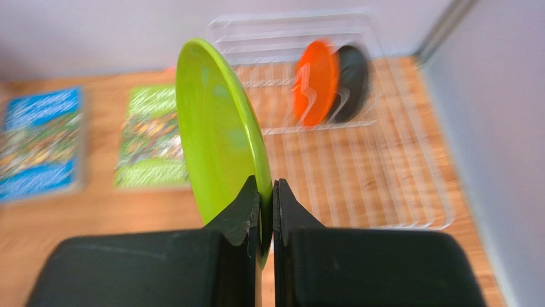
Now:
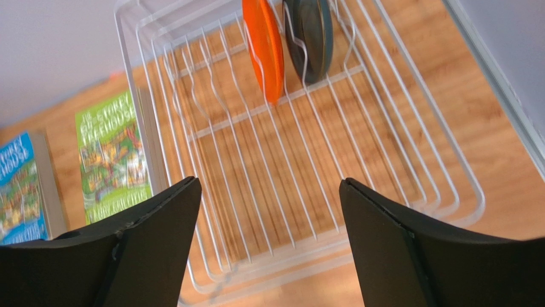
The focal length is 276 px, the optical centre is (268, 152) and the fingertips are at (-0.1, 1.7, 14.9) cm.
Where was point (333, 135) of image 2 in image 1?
[343, 164]
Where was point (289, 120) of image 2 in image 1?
[313, 144]
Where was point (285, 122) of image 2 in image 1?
[310, 144]
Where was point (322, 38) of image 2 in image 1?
[360, 94]
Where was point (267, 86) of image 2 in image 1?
[310, 113]
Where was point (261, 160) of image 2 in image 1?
[285, 169]
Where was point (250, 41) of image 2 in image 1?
[303, 79]
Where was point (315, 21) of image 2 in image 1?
[358, 83]
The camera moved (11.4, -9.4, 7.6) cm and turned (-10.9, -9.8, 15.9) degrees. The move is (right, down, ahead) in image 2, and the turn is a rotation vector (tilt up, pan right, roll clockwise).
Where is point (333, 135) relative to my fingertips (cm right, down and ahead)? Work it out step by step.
Same point in image 1: (343, 164)
Lens distortion: small
With the camera's turn undone = (343, 164) rotated by (10.9, 9.8, -15.9) degrees = (391, 81)
Parallax in x = 391 − 333 = 58 px
Pixels from centre = 391 − 268 = 123 px
Depth = (focal length × move right − pixels from centre × move ahead) / parallax = (276 × 11.4 − 123 × 7.6) / 58 = (3146.4 − 934.8) / 58 = 2211.6 / 58 = 38.1 cm
Right of the camera = (x − centre x) × depth / focal length = (333 − 268) × 38.1 / 276 = 9.0 cm
Down from the camera = (y − centre y) × depth / focal length = (135 − 152) × 38.1 / 276 = -2.3 cm
From the fingertips = (right, down, depth) − fingertips = (9.0, -2.3, 38.1) − (-0.1, 1.7, 14.9) = (9.1, -4.0, 23.2) cm
Between the fingers? no
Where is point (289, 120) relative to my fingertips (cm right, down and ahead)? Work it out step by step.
Same point in image 1: (313, 144)
Lens distortion: small
With the camera's turn undone = (313, 144) rotated by (10.9, 9.8, -15.9) degrees = (353, 70)
Parallax in x = 353 − 289 = 64 px
Pixels from centre = 353 − 268 = 85 px
Depth = (focal length × move right − pixels from centre × move ahead) / parallax = (276 × 11.4 − 85 × 7.6) / 64 = (3146.4 − 646) / 64 = 2500.4 / 64 = 39.1 cm
Right of the camera = (x − centre x) × depth / focal length = (289 − 268) × 39.1 / 276 = 3.0 cm
Down from the camera = (y − centre y) × depth / focal length = (120 − 152) × 39.1 / 276 = -4.5 cm
From the fingertips = (right, down, depth) − fingertips = (3.0, -4.5, 39.1) − (-0.1, 1.7, 14.9) = (3.1, -6.2, 24.2) cm
Between the fingers? no
